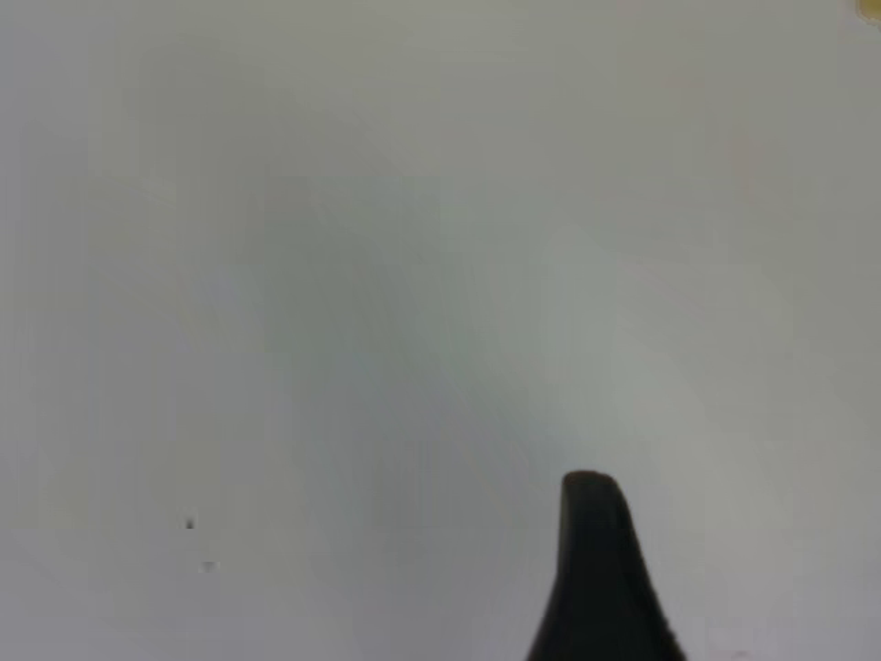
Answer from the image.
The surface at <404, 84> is 0 cm above the table.
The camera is 41 cm above the table.
